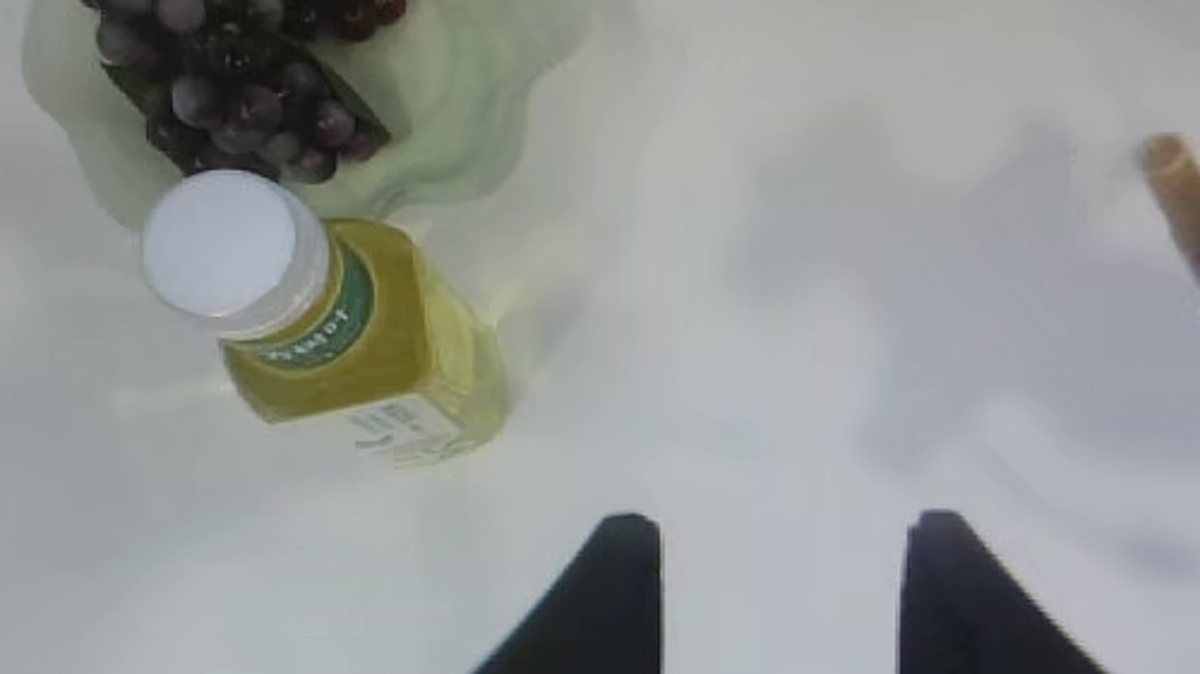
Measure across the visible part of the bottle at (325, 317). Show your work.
True size: about 6.4 cm
Edge pixels: (287, 420), (362, 221)
Size in pixels = sqrt((362 - 287)^2 + (420 - 221)^2) = 213 px
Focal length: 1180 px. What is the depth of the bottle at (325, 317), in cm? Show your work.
Distance = focal length * true size / size in pixels = 1180 * 6.4 / 213 = 35.5 cm
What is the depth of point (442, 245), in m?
0.50
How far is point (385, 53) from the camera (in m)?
0.52
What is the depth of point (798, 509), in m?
0.47
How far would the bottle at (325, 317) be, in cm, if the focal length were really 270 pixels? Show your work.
Distance = focal length * true size / size in pixels = 270 * 6.4 / 213 = 8.1 cm
